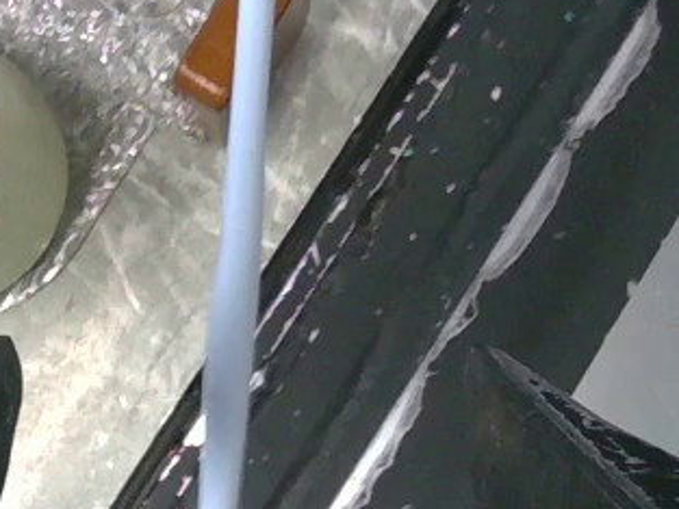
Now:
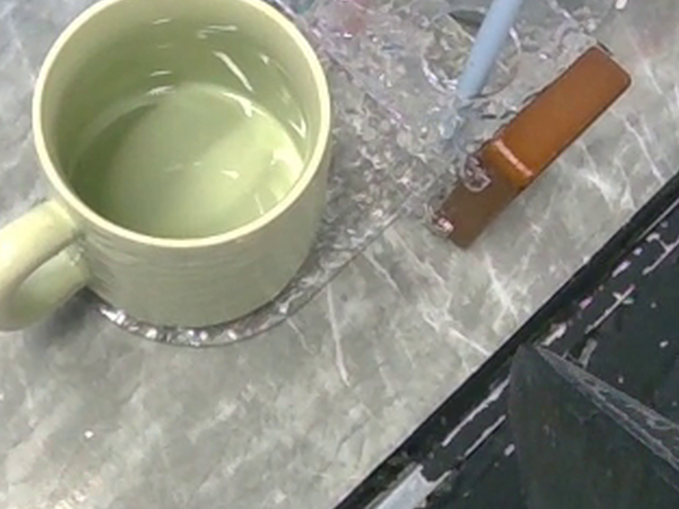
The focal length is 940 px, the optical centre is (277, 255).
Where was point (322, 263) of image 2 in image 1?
[87, 199]
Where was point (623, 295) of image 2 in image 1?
[401, 148]
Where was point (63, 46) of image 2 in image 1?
out of view
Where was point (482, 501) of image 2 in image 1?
[296, 391]
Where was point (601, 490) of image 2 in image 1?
on the gripper
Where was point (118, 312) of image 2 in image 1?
out of view
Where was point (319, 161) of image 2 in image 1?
out of view
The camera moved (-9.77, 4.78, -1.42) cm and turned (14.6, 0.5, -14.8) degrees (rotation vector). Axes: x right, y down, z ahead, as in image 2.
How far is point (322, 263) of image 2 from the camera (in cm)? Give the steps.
Match in image 1: (87, 199)
Lens distortion: small
Corrected for the turn = (87, 199) rotated by (-14.6, -0.5, 14.8) degrees = (66, 389)
Shift in x = 66 - 322 = -256 px
Pixels from centre = 66 - 277 = -211 px
Depth = (focal length × move right - pixels from centre × move ahead) / shift = (940 × (-9.77) - (-211) × (-1.42)) / (-256) = (-9183.8 - 299.62) / (-256) = -9483.42 / (-256) = 37.0 cm
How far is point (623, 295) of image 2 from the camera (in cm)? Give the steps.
Match in image 1: (401, 148)
Lens distortion: small
Corrected for the turn = (401, 148) rotated by (-14.6, -0.5, 14.8) degrees = (386, 421)
Shift in x = 386 - 623 = -237 px
Pixels from centre = 386 - 277 = 109 px
Depth = (focal length × move right - pixels from centre × move ahead) / shift = (940 × (-9.77) - 109 × (-1.42)) / (-237) = (-9183.8 - (-154.78)) / (-237) = -9029.02 / (-237) = 38.1 cm
